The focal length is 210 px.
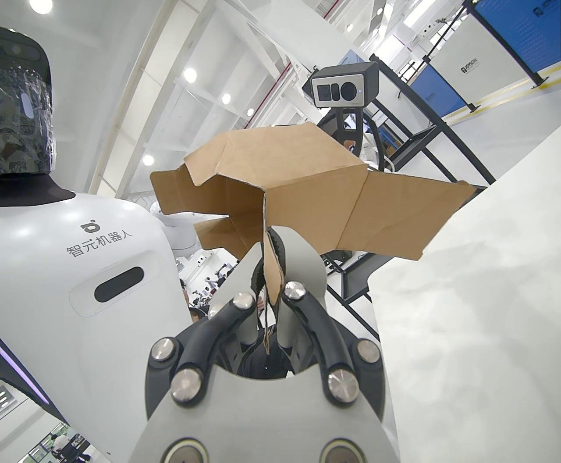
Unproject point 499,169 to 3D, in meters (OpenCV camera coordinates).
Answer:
(1.370, -0.380, 1.197)

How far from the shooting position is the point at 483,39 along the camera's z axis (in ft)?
5.20

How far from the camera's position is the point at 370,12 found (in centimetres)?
466.3

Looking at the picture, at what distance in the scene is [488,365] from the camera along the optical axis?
230mm

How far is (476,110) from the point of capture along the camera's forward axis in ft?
6.94

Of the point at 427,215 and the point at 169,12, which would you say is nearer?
the point at 427,215

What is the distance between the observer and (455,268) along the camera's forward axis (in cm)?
37.3

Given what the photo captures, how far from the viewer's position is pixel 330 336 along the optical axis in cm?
6.8

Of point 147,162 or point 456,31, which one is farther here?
point 147,162

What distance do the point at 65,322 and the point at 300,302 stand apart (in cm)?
28.0

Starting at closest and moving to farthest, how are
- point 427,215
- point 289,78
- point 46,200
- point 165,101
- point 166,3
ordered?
1. point 427,215
2. point 46,200
3. point 166,3
4. point 165,101
5. point 289,78

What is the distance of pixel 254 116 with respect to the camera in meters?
5.13

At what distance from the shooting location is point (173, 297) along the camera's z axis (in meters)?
0.34

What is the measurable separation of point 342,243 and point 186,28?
3.85m

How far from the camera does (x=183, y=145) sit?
14.333 feet

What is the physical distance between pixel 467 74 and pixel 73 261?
3236 mm

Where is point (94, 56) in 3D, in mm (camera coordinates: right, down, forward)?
(-2251, -2187, 2420)

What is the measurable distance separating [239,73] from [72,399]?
518.5cm

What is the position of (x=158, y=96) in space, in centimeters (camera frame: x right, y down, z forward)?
(-167.8, -194.1, 297.4)

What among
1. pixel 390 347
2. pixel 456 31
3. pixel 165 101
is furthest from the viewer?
pixel 165 101

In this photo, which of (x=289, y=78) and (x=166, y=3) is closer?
(x=166, y=3)

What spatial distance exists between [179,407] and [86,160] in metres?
4.49

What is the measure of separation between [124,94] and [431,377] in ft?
13.58
